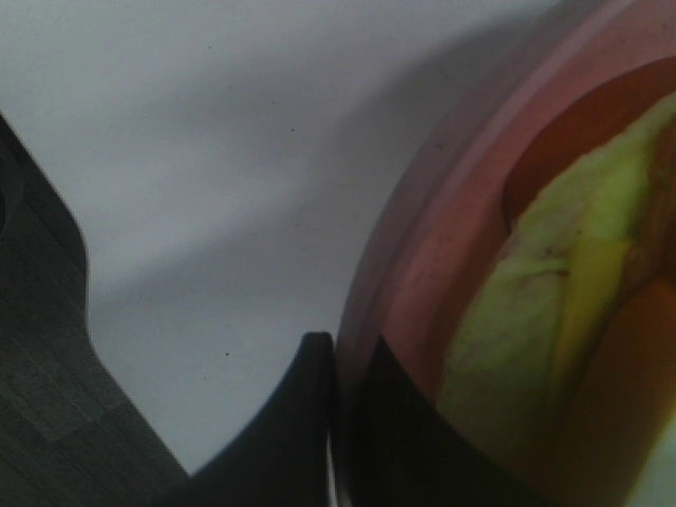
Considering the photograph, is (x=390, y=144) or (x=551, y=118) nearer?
(x=551, y=118)

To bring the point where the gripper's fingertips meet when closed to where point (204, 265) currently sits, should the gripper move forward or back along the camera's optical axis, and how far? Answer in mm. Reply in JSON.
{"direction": "forward", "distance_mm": 97}

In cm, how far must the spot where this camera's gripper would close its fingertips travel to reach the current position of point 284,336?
12.5

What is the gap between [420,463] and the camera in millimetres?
69

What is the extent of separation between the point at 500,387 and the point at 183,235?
0.449 feet

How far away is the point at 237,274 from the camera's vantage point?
224 mm

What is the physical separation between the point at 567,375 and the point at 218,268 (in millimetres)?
143

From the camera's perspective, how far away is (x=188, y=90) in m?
0.191

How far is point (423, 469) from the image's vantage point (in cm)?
6.8

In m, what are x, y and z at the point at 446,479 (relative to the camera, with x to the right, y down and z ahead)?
(0.013, 0.030, 0.065)

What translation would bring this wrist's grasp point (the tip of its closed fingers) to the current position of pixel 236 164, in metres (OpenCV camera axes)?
(-0.040, -0.058, 0.086)

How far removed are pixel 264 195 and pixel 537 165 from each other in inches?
4.96

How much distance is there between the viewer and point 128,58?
0.182m

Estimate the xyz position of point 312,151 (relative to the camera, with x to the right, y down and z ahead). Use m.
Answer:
(-0.010, -0.033, 0.215)

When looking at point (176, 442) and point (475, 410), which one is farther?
point (176, 442)

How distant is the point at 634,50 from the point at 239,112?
133 millimetres

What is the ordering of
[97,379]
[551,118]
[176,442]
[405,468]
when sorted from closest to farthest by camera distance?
[405,468], [551,118], [176,442], [97,379]

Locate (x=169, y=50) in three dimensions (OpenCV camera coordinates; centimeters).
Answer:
(-5.8, -6.3, 18.5)

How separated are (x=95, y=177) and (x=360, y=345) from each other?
0.440 ft

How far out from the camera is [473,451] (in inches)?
2.86

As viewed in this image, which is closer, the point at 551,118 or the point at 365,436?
the point at 365,436

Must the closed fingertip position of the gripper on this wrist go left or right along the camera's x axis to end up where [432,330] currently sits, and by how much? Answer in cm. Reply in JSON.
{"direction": "right", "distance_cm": 2.2}

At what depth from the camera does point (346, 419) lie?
0.102 m

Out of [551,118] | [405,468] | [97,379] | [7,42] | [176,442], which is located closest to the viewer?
[405,468]

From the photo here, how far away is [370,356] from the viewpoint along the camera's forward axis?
0.333ft

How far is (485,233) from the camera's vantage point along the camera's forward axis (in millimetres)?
116

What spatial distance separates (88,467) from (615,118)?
3.797ft
